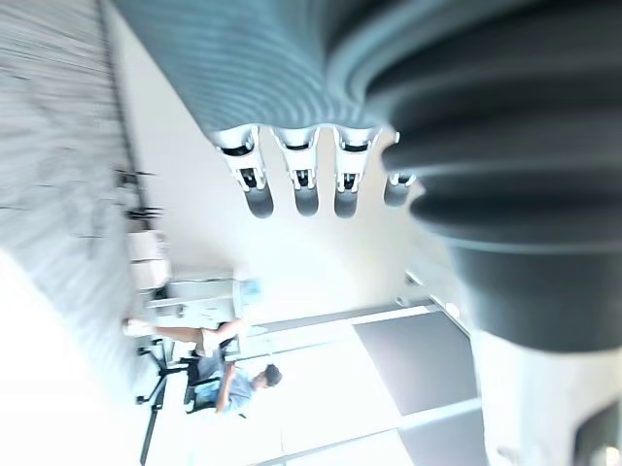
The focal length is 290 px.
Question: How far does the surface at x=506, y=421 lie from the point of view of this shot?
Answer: About 7.4 cm.

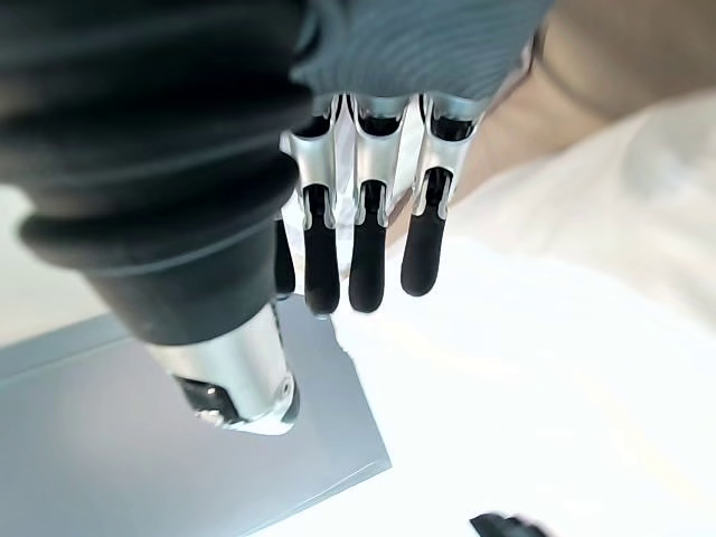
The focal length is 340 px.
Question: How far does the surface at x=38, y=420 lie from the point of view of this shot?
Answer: About 104.9 cm.

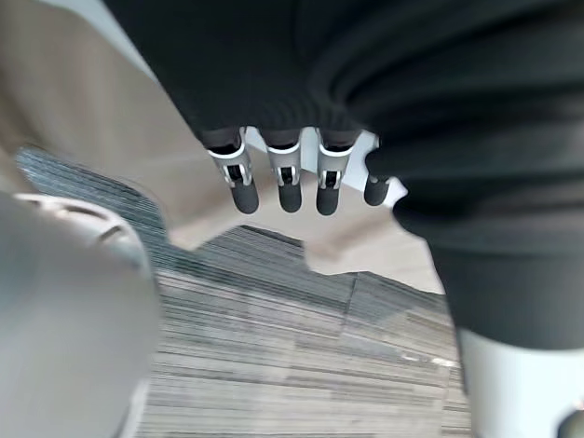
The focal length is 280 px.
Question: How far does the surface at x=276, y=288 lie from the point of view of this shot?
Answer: About 56.4 cm.

